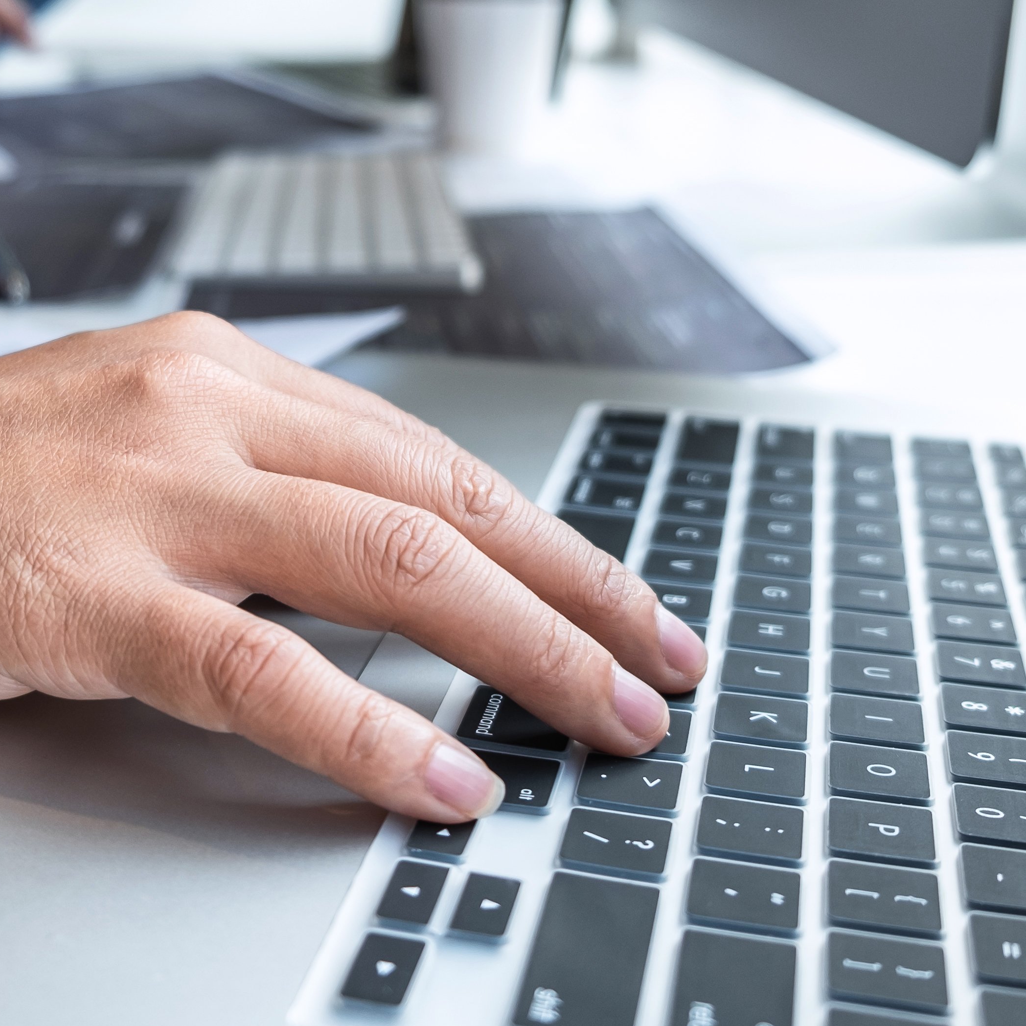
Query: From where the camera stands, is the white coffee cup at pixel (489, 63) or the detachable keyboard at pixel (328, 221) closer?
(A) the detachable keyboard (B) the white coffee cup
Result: A
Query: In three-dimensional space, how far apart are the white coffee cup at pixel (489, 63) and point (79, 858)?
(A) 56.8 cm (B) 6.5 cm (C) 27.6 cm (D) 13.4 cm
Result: A
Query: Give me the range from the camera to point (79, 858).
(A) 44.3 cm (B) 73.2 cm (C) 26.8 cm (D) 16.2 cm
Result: C
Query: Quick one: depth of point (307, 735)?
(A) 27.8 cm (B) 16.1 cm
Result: A
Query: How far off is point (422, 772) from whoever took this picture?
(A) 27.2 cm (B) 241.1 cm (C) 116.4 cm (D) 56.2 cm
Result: A
